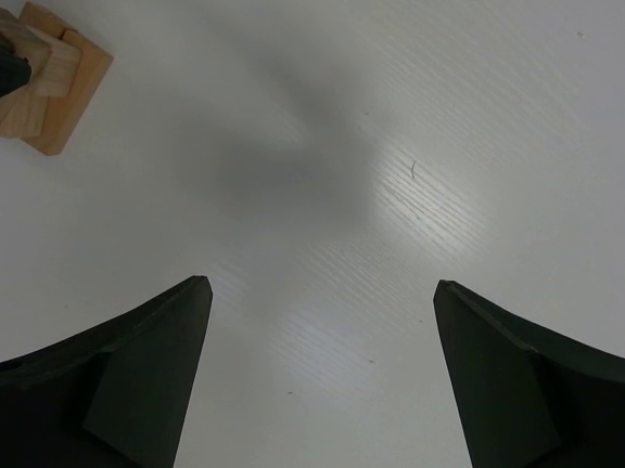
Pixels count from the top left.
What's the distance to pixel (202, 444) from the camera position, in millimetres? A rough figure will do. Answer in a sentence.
The range from the camera to pixel (202, 444) is 343 millimetres.
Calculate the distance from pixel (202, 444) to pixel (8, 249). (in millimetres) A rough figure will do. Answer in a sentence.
distance from pixel (202, 444) to pixel (8, 249) is roughly 205 millimetres
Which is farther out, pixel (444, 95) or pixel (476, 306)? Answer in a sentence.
Seen from the camera, of pixel (444, 95) and pixel (476, 306) the further one is pixel (444, 95).
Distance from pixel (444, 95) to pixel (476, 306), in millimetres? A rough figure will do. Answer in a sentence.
In the real scene, pixel (476, 306) and pixel (444, 95) are separated by 192 millimetres, point to point.
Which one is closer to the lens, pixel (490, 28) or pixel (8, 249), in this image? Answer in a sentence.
Looking at pixel (490, 28) and pixel (8, 249), the camera sits closer to pixel (490, 28).
